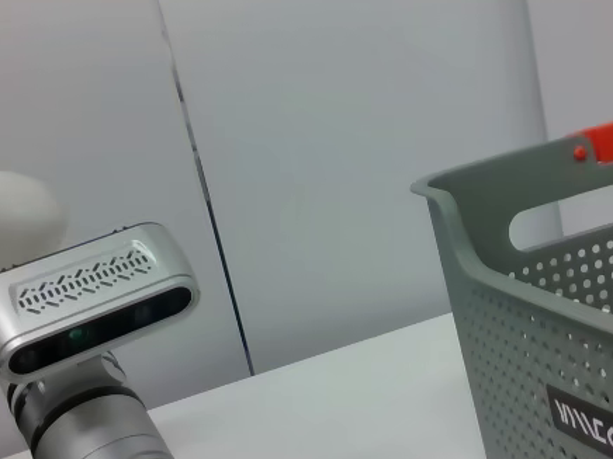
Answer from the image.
In the real scene, pixel (312, 395) and pixel (336, 452) are separated by 113 mm, point to point.
Pixel (336, 452) is at a depth of 610 mm.
Measured from the camera, pixel (165, 73) is 782 mm away.
The depth of pixel (221, 42) is 792 mm.
